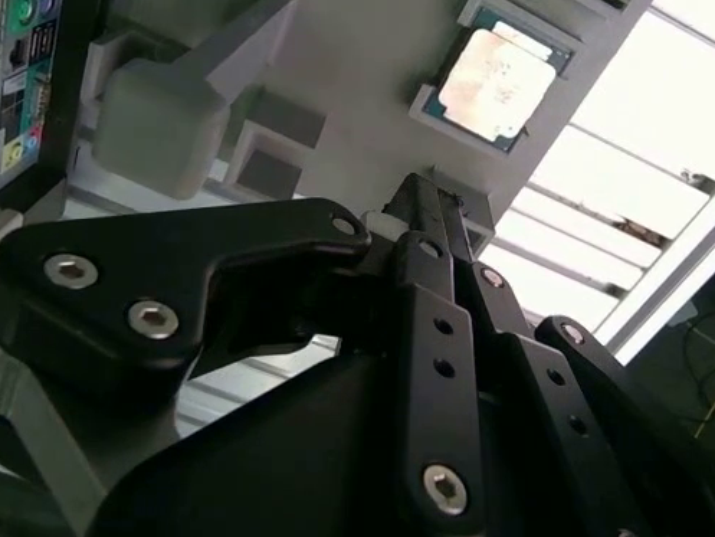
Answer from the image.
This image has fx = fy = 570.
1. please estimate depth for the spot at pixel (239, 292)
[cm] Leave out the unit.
9.8
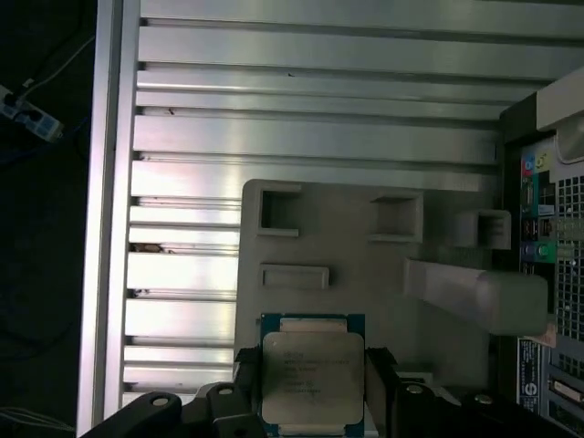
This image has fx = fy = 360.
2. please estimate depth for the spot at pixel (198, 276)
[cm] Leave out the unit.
31.0
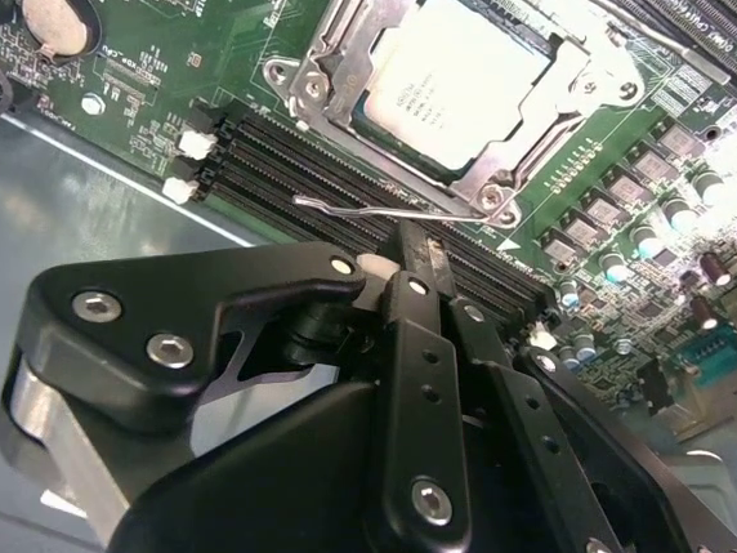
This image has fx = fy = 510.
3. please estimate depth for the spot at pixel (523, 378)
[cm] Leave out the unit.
10.0
